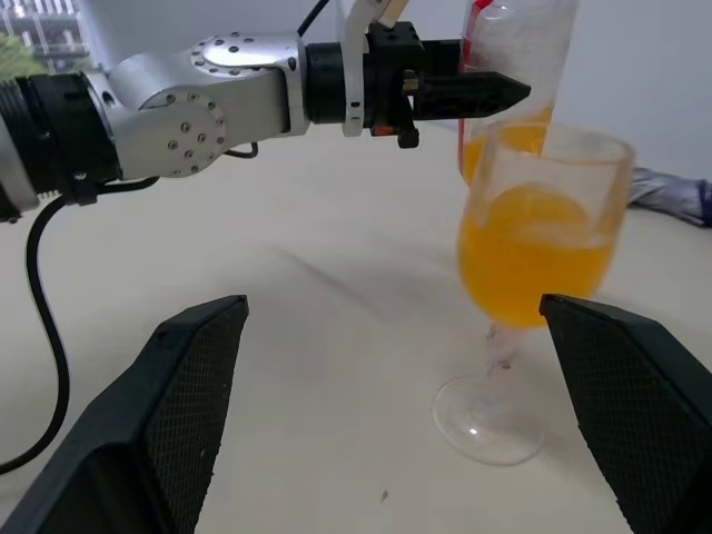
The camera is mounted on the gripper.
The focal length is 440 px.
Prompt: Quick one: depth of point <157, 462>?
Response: Around 6.1 centimeters.

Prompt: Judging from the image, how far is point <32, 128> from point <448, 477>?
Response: 28.3 centimeters or so.

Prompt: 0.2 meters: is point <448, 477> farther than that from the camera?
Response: yes

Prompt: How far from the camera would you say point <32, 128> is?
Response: Roughly 20.9 centimeters from the viewpoint.

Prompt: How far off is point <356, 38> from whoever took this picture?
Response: I'd say 24.4 centimeters.

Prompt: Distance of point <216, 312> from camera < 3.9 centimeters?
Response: no

